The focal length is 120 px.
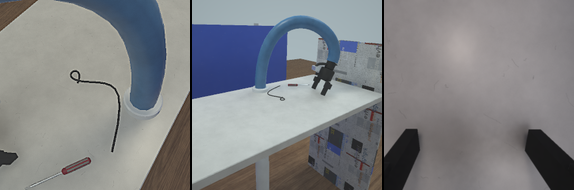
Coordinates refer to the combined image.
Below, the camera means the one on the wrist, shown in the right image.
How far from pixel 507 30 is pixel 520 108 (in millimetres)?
84

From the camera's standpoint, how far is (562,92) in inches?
5.58

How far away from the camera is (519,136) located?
131 mm

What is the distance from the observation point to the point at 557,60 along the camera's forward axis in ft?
0.475

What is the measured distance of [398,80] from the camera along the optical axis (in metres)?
0.120

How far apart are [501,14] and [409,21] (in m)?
0.103

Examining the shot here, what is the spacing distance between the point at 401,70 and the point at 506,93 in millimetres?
113

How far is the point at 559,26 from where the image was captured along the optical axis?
0.490 feet

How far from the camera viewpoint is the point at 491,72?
0.441 ft

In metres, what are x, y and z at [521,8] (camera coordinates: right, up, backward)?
(0.046, 0.096, -0.147)

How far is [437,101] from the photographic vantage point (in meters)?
0.124

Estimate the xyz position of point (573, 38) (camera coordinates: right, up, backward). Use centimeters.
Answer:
(9.7, 6.0, -15.0)

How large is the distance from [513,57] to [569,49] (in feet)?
0.195

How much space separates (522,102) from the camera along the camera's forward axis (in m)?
0.135

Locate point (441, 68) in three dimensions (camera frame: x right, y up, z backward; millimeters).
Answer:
(-41, 28, -128)

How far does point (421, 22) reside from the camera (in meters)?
0.130

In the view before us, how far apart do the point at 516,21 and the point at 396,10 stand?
5.30 inches
